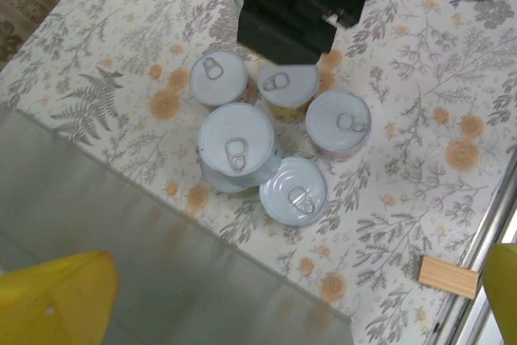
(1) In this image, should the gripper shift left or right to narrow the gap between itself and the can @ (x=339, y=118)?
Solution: right
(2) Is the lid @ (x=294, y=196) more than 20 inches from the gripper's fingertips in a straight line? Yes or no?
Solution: no
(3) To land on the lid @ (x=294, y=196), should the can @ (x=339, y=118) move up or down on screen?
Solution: down
